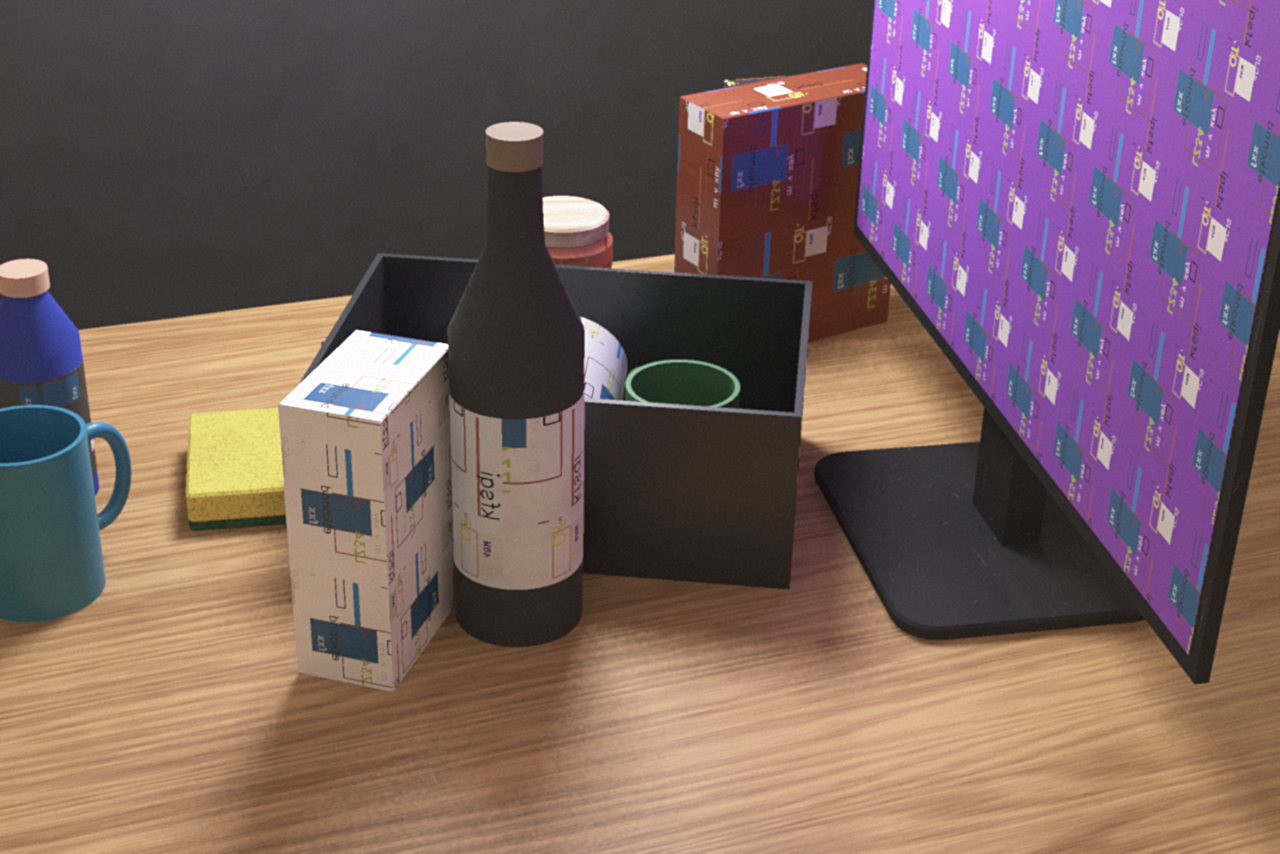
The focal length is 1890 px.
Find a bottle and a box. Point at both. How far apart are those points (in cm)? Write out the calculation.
Bottle: at (517, 417), depth ≈ 102.8 cm
Box: at (780, 192), depth ≈ 139.3 cm
Difference in the image plane ≈ 23.9 cm
Depth difference = 139.3 - 102.8 = 36.5 cm
Distance = sqrt(difference in the image plane^2 + depth difference^2) = sqrt(23.9^2 + 36.5^2) = 43.6 cm
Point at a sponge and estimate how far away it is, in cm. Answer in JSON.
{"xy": [234, 470], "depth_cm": 122.0}
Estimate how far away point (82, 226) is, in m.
1.731
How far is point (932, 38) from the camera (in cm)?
122.4
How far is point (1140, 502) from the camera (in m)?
0.966
